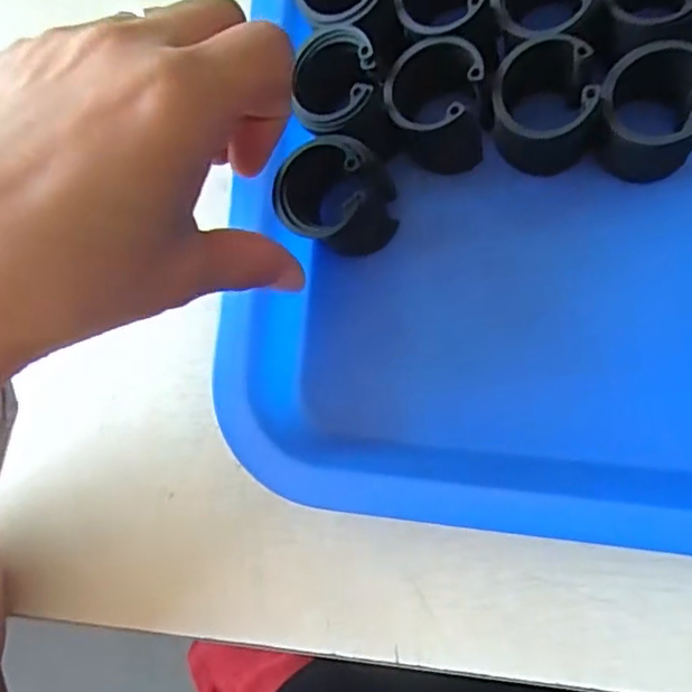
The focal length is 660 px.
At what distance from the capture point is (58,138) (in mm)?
152

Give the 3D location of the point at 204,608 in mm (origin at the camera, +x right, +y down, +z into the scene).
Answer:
(-57, 106, 267)

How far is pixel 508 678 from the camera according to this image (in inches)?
9.54

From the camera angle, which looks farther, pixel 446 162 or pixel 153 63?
pixel 446 162

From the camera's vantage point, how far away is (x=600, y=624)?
0.791 ft

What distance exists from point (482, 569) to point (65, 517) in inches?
6.59

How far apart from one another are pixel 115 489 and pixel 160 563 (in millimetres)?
35

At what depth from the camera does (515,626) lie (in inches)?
9.56

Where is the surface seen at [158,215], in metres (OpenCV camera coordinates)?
(-0.049, -0.034, 0.172)

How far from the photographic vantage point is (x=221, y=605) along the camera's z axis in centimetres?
26.5

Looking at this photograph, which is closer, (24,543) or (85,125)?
(85,125)

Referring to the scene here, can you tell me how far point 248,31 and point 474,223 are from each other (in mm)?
123

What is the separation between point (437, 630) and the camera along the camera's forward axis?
248 millimetres

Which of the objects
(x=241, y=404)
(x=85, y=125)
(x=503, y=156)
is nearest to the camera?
(x=85, y=125)

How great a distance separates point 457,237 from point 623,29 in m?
0.092

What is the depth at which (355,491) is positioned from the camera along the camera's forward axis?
0.229 metres

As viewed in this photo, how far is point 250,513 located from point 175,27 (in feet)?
0.580

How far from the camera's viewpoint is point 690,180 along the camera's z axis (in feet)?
0.807

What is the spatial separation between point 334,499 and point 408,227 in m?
0.112

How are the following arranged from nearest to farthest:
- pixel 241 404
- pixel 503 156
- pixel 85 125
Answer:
pixel 85 125
pixel 241 404
pixel 503 156

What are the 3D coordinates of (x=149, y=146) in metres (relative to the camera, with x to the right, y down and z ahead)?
(-0.047, -0.048, 0.158)

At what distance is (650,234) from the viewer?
0.249m

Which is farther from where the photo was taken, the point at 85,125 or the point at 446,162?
the point at 446,162
